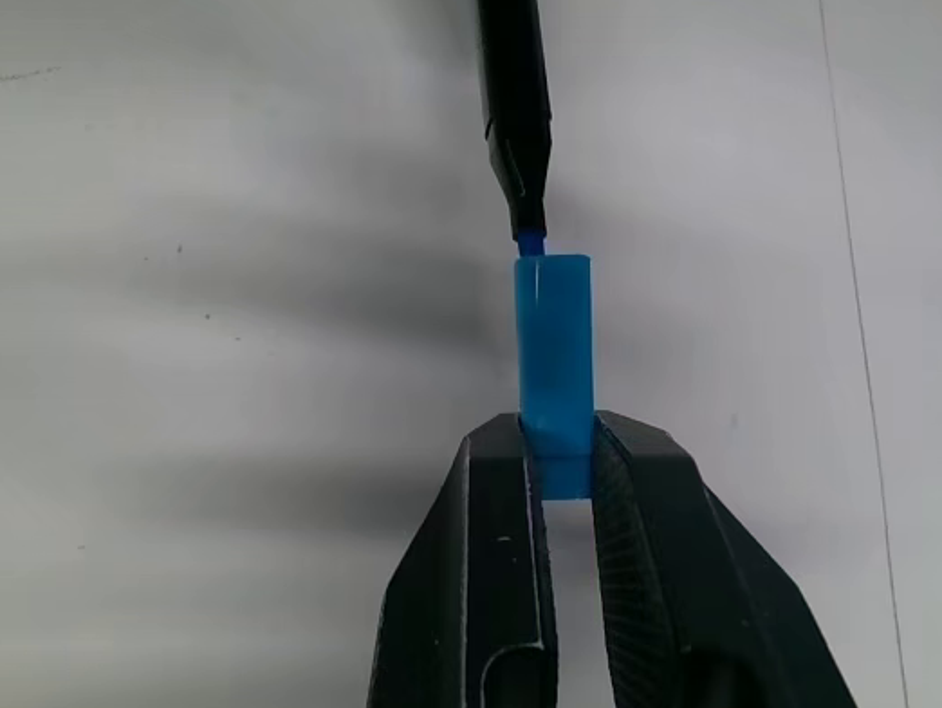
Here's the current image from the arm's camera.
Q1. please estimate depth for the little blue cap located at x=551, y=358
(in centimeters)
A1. The camera is 9.7 cm from the little blue cap located at x=551, y=358.

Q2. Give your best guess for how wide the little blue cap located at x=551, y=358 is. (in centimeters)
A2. About 1.0 cm, judging by the image.

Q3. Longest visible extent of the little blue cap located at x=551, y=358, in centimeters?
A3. Estimated 3.3 cm.

